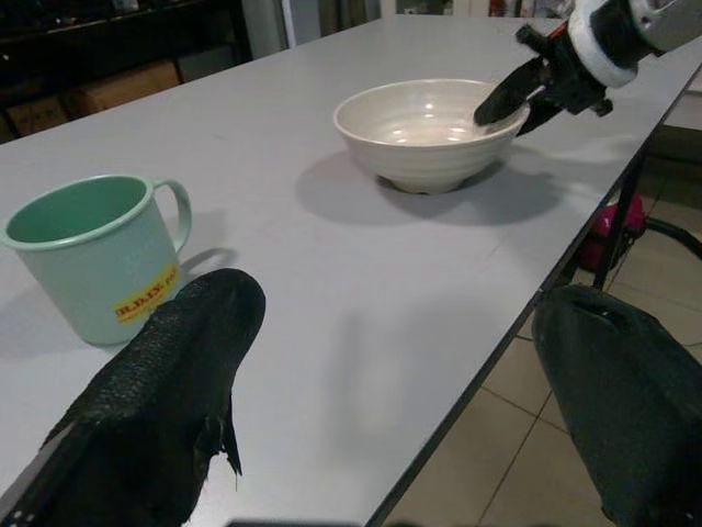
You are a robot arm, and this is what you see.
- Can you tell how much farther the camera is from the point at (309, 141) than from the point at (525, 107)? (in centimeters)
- Roughly 13.1 centimetres.
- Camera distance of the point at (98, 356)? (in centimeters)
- Looks like 26.0 centimetres.
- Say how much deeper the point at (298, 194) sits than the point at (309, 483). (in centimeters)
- The point at (298, 194) is farther by 19.8 centimetres.
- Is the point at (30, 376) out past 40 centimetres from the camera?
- No
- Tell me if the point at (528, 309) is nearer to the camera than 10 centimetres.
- No
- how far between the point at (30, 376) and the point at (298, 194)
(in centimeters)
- 23.0 centimetres or so.
